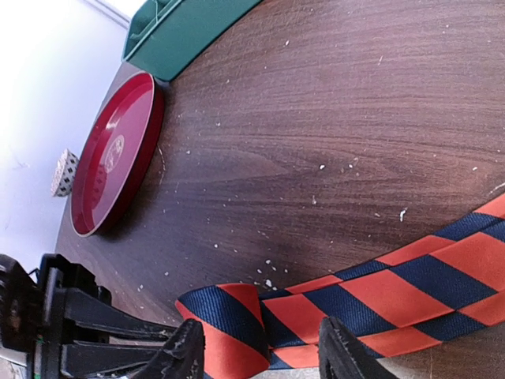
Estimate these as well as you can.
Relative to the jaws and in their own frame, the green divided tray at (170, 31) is 11.4 cm to the left, 15.7 cm up and 29.3 cm forward.
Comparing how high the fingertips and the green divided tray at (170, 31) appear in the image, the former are lower.
